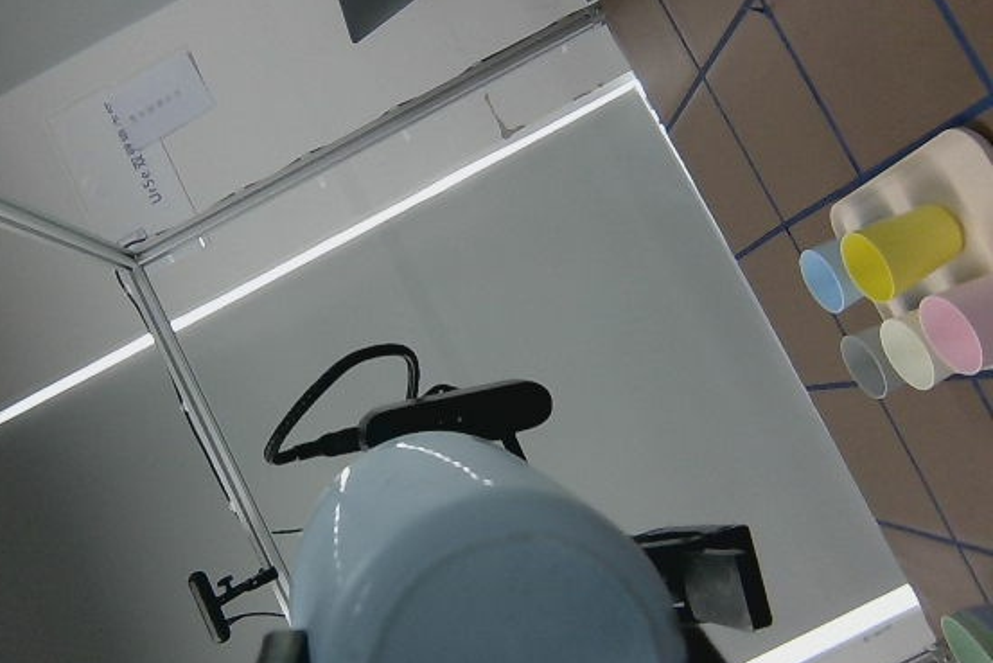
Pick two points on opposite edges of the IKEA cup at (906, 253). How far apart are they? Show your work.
Real span ≈ 6.5 cm
Edge pixels: (889, 218), (919, 279)
Span in the image = √((919 - 889)² + (279 - 218)²) = 68 px
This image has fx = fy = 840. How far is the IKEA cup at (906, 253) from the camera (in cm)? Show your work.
Depth = focal length · real span / span in the image = 840 · 6.5 / 68 = 80.3 cm
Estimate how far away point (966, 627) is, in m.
0.992
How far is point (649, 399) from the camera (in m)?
2.515
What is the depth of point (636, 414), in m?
2.517
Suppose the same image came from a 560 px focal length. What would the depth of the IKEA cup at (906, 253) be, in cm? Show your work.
Depth = focal length · real span / span in the image = 560 · 6.5 / 68 = 53.5 cm
